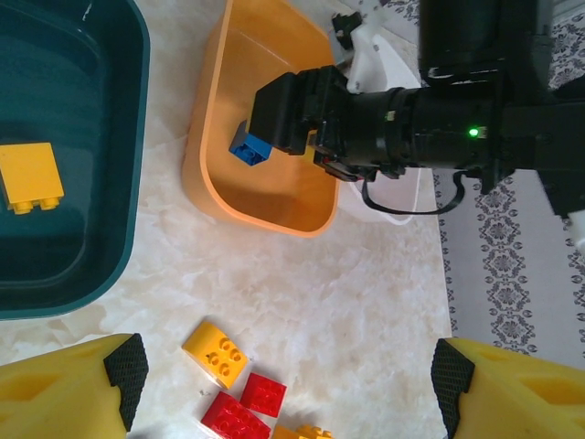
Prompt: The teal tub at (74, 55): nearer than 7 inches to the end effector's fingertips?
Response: No

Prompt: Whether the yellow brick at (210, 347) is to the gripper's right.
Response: No

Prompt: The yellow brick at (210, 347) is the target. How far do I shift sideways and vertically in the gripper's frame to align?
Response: Left by 2.8 inches / down by 6.7 inches

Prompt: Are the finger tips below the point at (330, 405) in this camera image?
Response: No

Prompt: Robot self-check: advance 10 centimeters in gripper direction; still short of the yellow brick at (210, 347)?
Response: Yes

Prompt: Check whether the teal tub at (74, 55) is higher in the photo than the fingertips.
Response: Yes

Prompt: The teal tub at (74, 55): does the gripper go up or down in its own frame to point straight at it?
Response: Up

